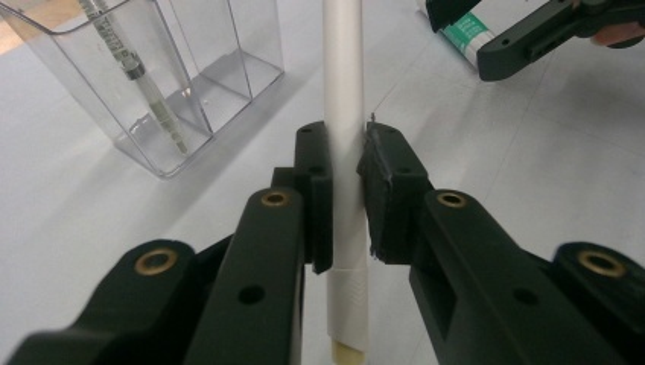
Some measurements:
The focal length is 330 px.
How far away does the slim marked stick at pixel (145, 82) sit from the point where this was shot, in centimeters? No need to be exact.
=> I'd say 16 cm.
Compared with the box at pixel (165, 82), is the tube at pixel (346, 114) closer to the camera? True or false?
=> True
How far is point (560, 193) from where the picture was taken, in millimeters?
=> It's roughly 200 mm from the lens.
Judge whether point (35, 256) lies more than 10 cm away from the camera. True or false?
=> True
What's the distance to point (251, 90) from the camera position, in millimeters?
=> 238 mm.
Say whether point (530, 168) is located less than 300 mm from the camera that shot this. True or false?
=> True
